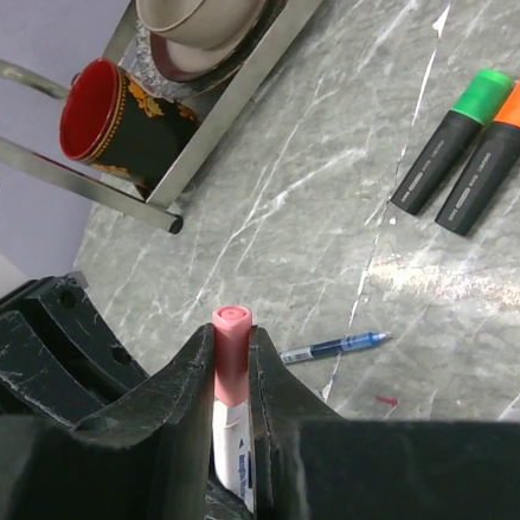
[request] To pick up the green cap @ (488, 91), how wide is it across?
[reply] 2.5 cm
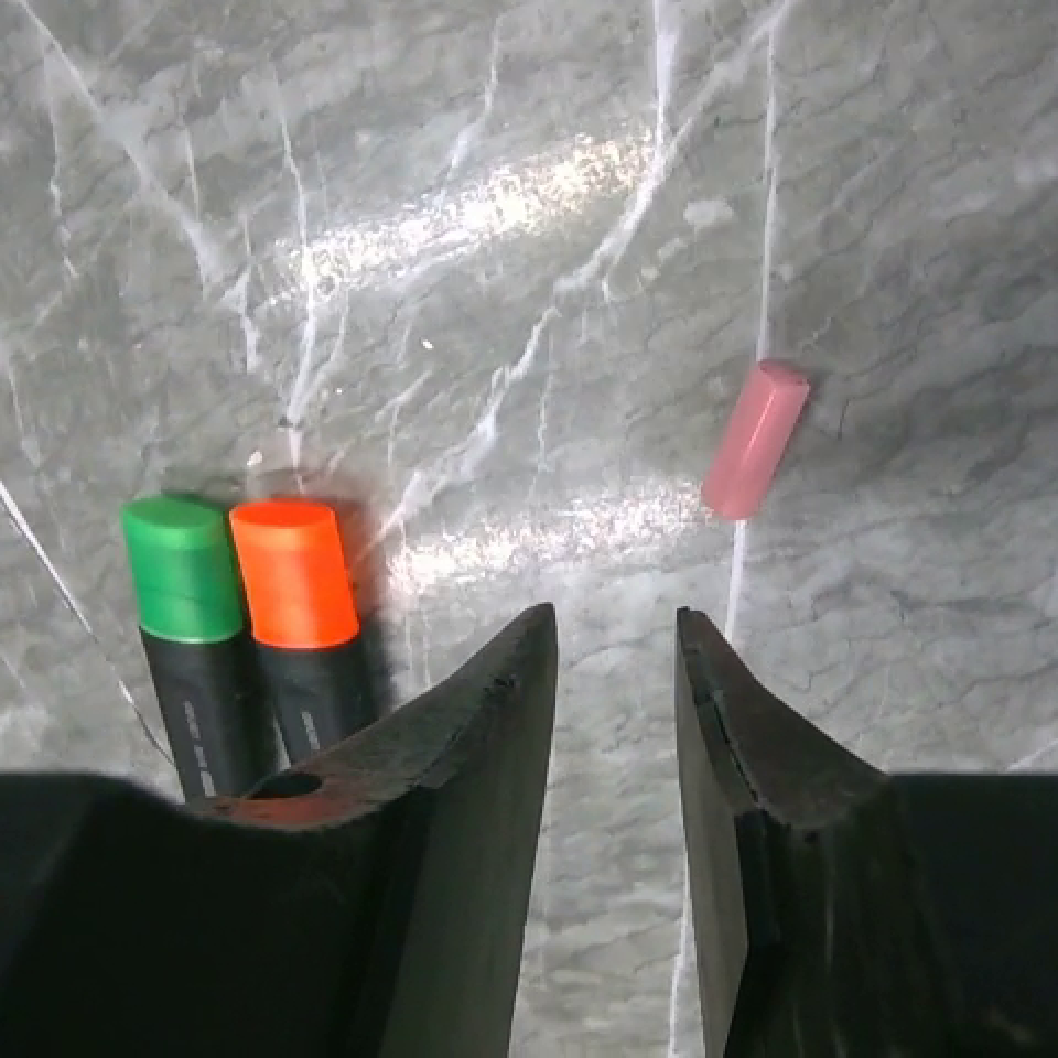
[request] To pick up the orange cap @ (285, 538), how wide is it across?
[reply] 2.4 cm
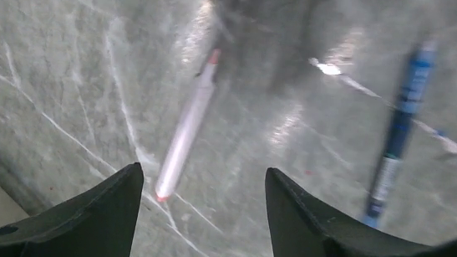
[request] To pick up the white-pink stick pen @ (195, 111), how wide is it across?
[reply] 1.3 cm
